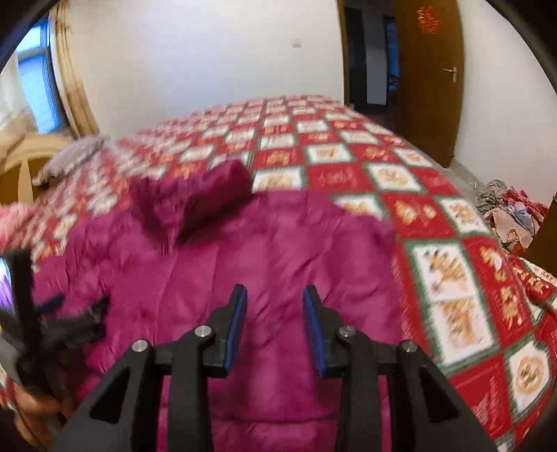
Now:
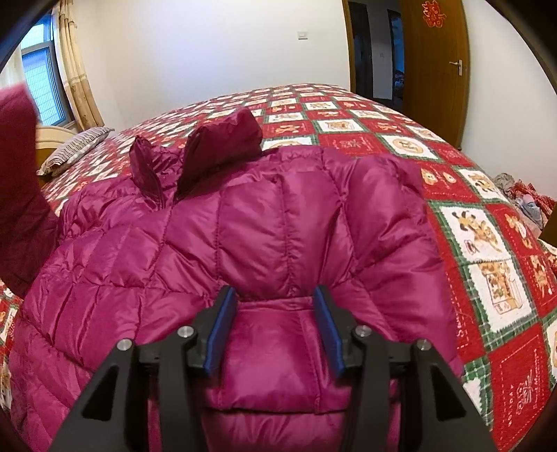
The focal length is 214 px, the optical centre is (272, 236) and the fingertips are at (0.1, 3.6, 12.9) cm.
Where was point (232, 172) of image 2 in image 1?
[227, 217]
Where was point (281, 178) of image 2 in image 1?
[270, 230]
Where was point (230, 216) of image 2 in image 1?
[226, 264]
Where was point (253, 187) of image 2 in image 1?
[245, 238]
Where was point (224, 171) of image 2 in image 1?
[219, 216]
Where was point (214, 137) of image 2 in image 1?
[211, 195]
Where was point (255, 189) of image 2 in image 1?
[247, 240]
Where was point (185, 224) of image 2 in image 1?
[188, 269]
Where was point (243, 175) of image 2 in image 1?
[236, 220]
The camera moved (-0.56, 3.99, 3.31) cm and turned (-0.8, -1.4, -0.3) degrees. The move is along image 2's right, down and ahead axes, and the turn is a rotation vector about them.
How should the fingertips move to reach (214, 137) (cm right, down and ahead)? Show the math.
Match in image 1: (211, 195)
Lens distortion: too large to triangulate
Depth ≈ 15.3 cm
Right of the camera ≈ -4.6 cm
Down from the camera ≈ -7.9 cm
From the fingertips = (right, down, depth) − fingertips = (-4.6, -7.9, 15.3) − (0.1, 3.6, 12.9) = (-4.7, -11.5, 2.4) cm
Would closing now pinch that exact spot? no
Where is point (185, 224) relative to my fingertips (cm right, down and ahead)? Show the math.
Match in image 1: (188, 269)
Lens distortion: too large to triangulate
Depth ≈ 14.4 cm
Right of the camera ≈ -6.2 cm
Down from the camera ≈ -0.9 cm
From the fingertips = (right, down, depth) − fingertips = (-6.2, -0.9, 14.4) − (0.1, 3.6, 12.9) = (-6.3, -4.5, 1.5) cm
Would closing now pinch that exact spot? no
